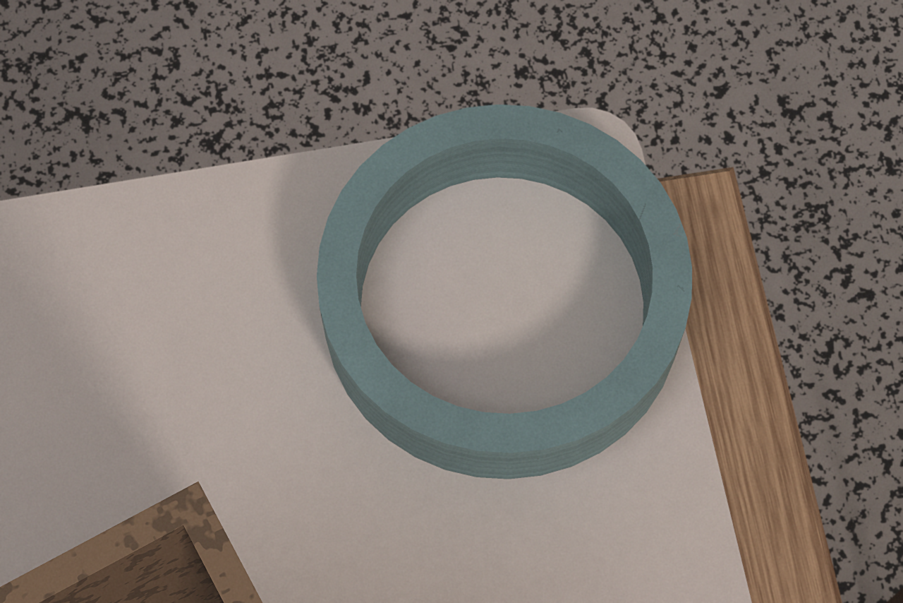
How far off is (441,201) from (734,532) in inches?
4.70

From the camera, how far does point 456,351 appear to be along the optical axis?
1.536 feet

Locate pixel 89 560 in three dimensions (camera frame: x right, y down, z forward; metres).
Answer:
(-0.057, 0.040, 0.275)

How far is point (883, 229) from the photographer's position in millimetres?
1477

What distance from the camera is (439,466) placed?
1.493 ft

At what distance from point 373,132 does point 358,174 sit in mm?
1057

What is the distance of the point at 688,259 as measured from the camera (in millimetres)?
452

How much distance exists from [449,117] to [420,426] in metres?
0.086

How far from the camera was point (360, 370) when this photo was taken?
1.446 ft

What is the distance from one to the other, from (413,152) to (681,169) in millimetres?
1058

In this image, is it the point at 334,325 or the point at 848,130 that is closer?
the point at 334,325

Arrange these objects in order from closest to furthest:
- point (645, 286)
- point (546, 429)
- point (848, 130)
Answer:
point (546, 429) < point (645, 286) < point (848, 130)

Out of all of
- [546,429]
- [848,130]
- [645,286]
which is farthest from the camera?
[848,130]

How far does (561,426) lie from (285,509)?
7.5 cm

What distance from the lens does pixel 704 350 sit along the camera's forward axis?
468mm

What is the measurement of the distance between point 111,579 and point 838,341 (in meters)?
1.217

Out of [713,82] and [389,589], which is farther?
[713,82]

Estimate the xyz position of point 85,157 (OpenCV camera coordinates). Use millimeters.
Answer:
(-312, -123, 1503)

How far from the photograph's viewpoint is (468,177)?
48.4 centimetres

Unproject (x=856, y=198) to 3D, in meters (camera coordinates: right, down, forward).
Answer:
(0.343, -0.087, 1.487)

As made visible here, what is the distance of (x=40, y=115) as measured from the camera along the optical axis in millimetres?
1517

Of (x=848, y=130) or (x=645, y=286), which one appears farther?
(x=848, y=130)

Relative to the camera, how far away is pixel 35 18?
1552mm
